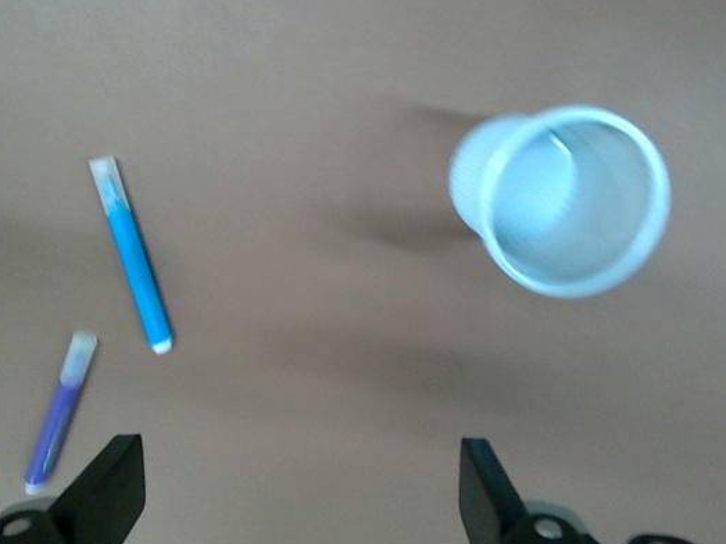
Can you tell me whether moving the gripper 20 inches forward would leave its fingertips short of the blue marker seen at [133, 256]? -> Nope
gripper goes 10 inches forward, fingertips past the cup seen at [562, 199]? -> Yep
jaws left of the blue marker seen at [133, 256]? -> Nope
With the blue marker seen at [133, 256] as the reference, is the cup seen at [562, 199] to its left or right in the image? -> Right
